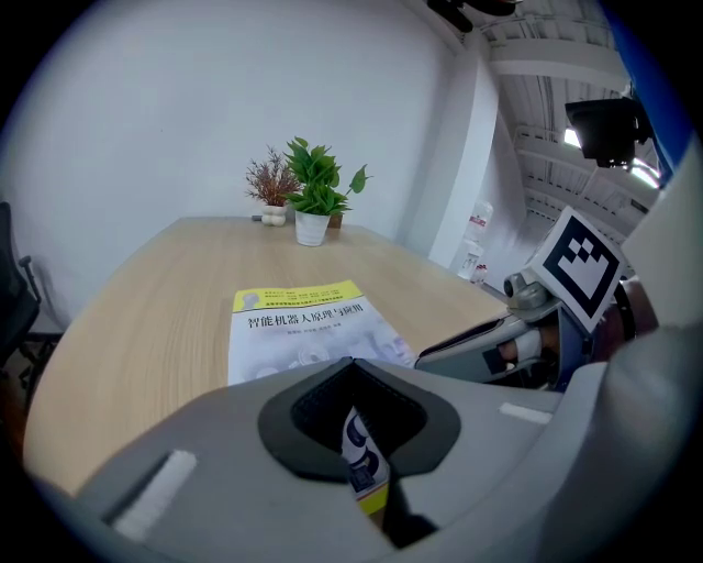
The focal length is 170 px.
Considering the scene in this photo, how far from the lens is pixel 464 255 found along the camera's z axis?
1.614 m

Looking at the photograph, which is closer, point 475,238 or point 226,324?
point 226,324

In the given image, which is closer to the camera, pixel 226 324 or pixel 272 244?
pixel 226 324

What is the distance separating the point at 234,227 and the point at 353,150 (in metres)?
0.738

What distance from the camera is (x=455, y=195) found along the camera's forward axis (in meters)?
1.059

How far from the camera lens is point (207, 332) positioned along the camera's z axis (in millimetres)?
154

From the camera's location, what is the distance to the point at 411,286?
1.290 ft

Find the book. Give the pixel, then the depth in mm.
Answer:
(296, 324), 186 mm

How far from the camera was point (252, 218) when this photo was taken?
2.181 ft

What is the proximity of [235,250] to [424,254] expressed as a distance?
4.186ft

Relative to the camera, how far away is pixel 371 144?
2.690ft

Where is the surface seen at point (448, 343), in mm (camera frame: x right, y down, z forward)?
(91, 62, 135)

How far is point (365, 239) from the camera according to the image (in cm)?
73.8

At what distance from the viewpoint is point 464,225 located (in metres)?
1.329

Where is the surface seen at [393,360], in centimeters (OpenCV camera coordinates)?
(4.7, 9.1, 16.8)

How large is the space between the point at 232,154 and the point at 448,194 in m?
1.346

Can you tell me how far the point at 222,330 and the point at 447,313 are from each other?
1.268 ft

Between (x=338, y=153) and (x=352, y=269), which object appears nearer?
(x=352, y=269)
